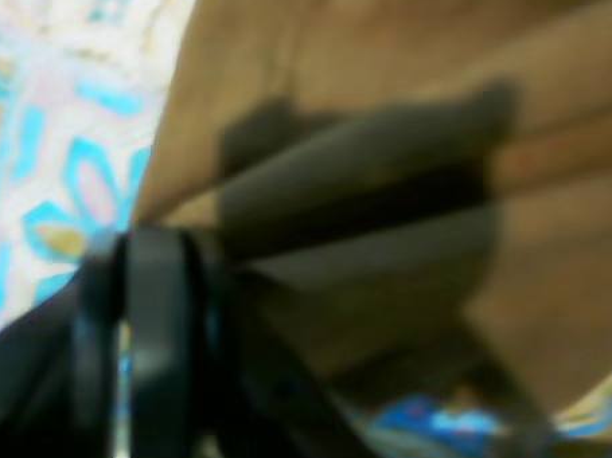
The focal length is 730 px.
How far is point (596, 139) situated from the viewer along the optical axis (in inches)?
6.62

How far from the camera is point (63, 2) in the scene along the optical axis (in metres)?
0.188

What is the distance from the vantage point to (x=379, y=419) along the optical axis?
203 millimetres

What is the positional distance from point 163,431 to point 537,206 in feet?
0.361

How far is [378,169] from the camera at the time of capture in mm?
168

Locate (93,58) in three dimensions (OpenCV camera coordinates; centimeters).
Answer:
(-5.6, -4.5, 19.0)

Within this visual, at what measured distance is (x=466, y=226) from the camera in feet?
0.559

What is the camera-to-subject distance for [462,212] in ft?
0.559

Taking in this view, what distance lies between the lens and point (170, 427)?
86 mm

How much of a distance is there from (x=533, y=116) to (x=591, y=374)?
0.071 metres

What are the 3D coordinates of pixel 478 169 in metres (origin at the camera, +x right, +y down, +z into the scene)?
(0.035, -0.012, 0.169)

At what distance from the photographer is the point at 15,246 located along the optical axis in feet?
0.656

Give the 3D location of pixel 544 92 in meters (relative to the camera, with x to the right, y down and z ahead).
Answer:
(0.046, -0.027, 0.165)

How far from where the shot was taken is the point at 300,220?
16.7 cm

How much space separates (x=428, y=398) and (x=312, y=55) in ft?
0.308

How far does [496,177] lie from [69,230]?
0.360 ft

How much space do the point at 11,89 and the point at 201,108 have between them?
56mm

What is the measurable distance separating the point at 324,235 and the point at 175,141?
4.7 centimetres
